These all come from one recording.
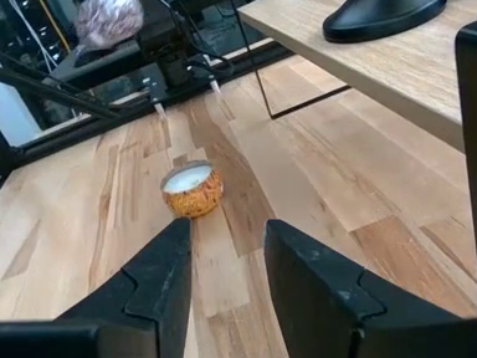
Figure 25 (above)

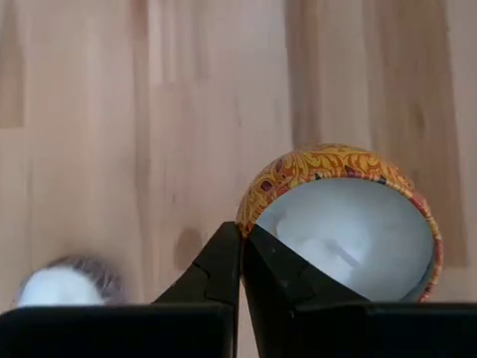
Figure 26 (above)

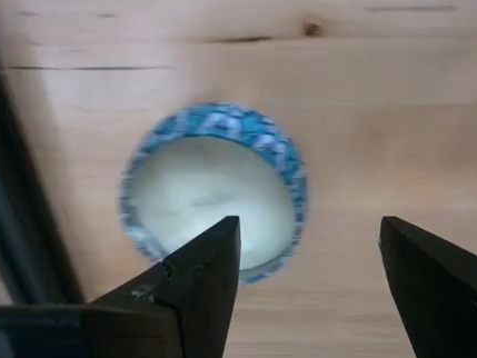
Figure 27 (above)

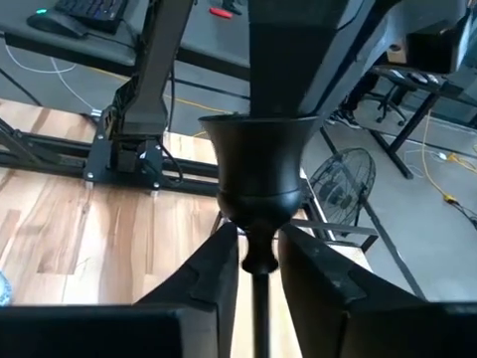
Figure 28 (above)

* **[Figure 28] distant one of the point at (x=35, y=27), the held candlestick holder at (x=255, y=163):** the point at (x=35, y=27)
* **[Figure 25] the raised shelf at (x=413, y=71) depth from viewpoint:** 18.4 cm
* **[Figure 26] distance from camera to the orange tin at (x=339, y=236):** 11.2 cm
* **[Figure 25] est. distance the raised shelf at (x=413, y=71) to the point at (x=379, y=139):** 24.9 cm
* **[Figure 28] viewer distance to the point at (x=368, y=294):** 6.1 cm
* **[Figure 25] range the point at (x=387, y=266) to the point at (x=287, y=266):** 22.6 cm
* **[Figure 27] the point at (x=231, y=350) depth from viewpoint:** 20.2 cm
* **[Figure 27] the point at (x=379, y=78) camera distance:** 12.4 cm
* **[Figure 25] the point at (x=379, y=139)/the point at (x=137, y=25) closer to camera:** the point at (x=137, y=25)
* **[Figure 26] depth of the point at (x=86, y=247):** 20.6 cm
